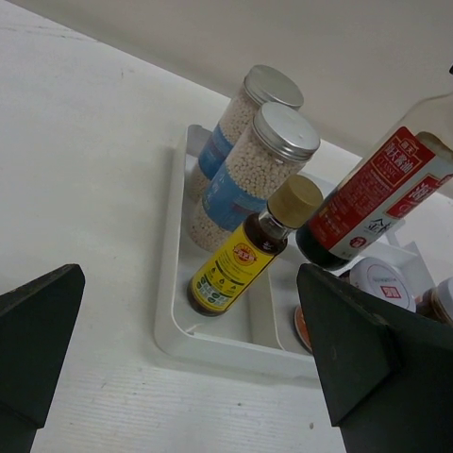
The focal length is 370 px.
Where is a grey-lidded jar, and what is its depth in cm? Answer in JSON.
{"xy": [279, 142], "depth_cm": 27.9}
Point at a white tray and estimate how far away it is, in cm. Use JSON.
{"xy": [187, 335], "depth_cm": 26.8}
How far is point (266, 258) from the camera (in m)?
0.27
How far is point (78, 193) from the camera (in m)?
0.36
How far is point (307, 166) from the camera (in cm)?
58.2
